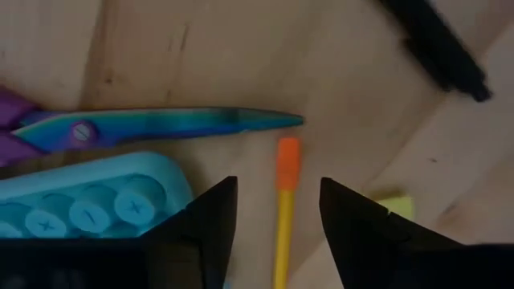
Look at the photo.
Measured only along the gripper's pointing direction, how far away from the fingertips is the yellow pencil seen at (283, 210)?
about 0.7 inches
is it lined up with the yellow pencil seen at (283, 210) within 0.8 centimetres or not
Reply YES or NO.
NO
